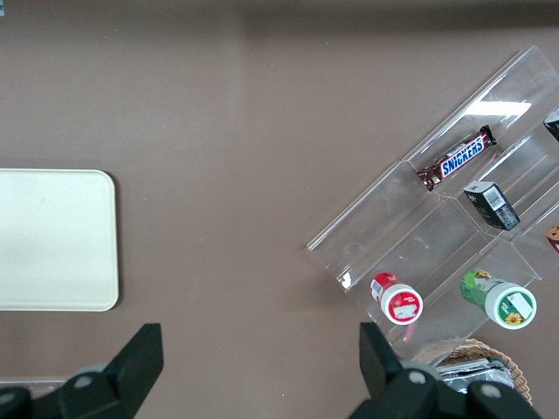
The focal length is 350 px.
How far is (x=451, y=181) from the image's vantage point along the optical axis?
591 millimetres

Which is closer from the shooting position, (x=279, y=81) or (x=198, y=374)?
(x=279, y=81)

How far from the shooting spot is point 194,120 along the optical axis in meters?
0.60

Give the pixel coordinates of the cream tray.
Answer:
(53, 240)

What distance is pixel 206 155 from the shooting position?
0.60 m

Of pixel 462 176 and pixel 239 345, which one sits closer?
pixel 462 176

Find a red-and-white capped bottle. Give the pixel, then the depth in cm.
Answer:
(398,299), 43.5 cm

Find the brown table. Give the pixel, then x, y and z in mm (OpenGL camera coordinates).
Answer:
(244, 104), at (-70, 177, -597)

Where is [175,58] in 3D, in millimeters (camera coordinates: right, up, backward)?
(-186, 252, -589)

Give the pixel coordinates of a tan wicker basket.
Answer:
[476, 361]

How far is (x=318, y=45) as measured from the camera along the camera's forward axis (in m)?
0.59

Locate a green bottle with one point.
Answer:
[500, 301]

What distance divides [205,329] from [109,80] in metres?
0.47

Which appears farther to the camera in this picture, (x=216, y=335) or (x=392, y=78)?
(x=216, y=335)

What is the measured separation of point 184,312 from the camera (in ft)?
2.07

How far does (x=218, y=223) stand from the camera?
61.6 cm

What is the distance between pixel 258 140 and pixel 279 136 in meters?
0.04

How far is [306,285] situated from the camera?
2.045 feet

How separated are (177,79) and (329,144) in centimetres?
28.2

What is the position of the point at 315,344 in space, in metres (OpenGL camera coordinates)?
(0.057, -0.252, -0.636)

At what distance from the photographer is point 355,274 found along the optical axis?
0.62 metres

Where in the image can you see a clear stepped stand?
(410, 222)

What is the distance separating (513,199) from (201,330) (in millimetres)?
591
